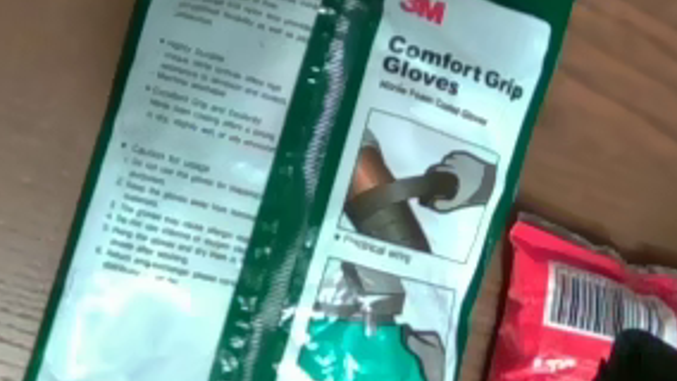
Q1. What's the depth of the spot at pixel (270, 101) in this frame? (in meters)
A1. 0.239 meters

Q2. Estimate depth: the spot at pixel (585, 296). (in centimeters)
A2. 25.8 centimeters

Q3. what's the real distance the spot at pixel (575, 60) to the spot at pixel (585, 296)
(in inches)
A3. 3.3 inches

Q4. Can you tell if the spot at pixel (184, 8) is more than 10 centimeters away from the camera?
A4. yes

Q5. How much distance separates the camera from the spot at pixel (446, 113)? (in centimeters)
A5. 25.3 centimeters

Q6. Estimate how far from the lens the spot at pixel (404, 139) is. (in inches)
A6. 9.8 inches

